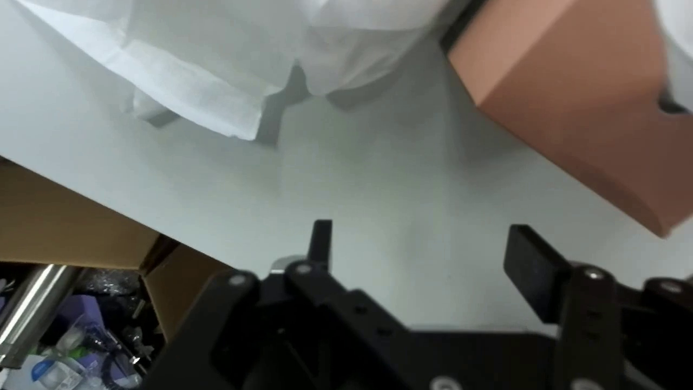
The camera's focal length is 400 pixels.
Query: How far back from the lens is the cardboard box @ x=65, y=216?
Result: Somewhere near 82.0 centimetres.
Query: How far back from the lens is the spot at x=210, y=189?
Result: Somewhere near 33.0 centimetres.
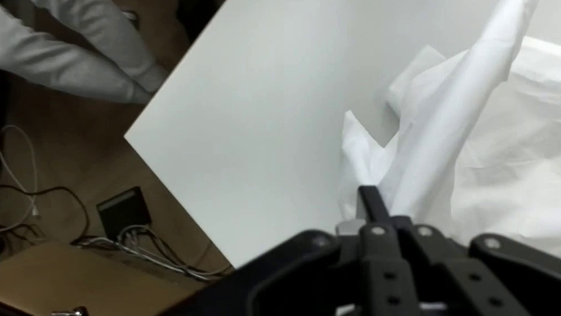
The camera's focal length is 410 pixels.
Query: How far back from the lens is the table @ x=257, y=105?
Result: Somewhere near 49.0 centimetres.
Query: How far back from the lens is the tissue @ x=448, y=123?
Result: Somewhere near 15.8 centimetres.
